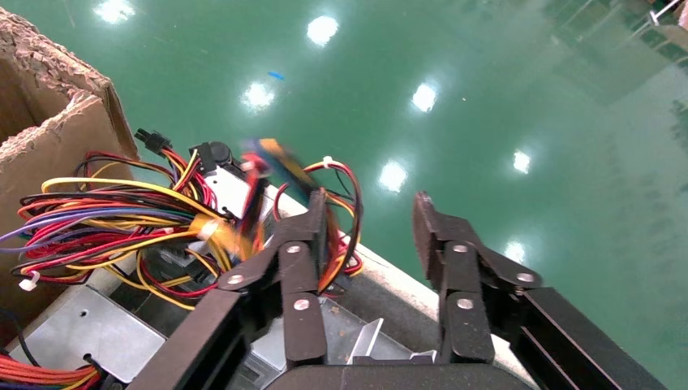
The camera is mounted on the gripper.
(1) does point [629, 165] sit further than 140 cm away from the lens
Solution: yes
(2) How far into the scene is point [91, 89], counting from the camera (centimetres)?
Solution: around 25.7 cm
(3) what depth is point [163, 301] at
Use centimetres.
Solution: around 37.1 cm
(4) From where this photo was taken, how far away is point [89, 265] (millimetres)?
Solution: around 213 mm
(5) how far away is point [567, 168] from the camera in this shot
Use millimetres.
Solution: around 2126 mm
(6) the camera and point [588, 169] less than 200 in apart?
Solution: yes
